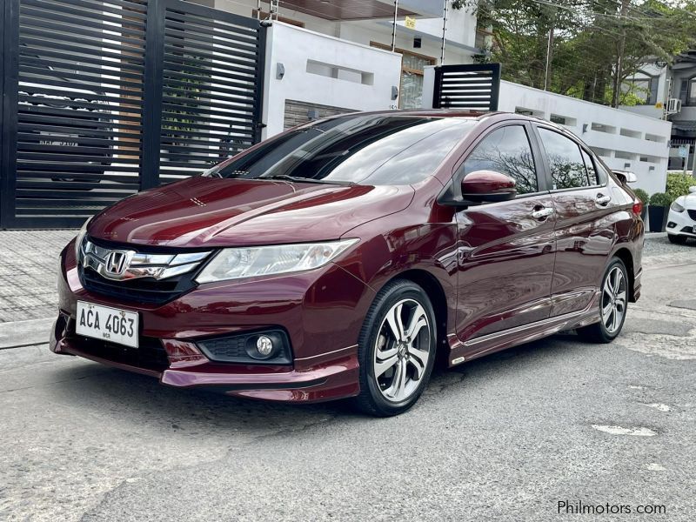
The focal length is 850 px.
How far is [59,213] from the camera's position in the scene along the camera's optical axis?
927 centimetres

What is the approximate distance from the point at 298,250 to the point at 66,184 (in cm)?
626

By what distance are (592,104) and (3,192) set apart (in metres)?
15.1

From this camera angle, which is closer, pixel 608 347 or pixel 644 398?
pixel 644 398

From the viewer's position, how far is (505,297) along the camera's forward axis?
505cm

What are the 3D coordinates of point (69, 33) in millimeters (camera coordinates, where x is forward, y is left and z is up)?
(9641, 3152, 2572)

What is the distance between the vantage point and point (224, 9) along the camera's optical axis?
56.0 feet

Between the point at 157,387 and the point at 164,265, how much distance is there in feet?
3.37

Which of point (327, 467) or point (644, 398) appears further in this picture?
point (644, 398)

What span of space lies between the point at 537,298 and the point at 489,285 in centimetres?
67

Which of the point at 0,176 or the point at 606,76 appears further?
the point at 606,76

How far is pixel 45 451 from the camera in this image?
3570mm

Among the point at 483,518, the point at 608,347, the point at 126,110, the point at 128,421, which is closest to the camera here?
the point at 483,518

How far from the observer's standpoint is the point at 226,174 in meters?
5.19

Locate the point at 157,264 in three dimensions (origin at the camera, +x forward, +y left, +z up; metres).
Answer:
(3.81, 0.85, -0.01)

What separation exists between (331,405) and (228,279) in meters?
1.08

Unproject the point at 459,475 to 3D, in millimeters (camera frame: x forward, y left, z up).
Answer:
(3570, -468, -898)

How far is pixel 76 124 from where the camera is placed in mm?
9477

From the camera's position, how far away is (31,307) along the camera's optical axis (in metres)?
6.29

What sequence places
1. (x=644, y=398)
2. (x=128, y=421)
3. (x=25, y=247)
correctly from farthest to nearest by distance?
(x=25, y=247) > (x=644, y=398) > (x=128, y=421)

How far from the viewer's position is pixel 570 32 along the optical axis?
24.2 meters

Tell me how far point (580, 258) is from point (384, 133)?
1.76m

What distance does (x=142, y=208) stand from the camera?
4.28m
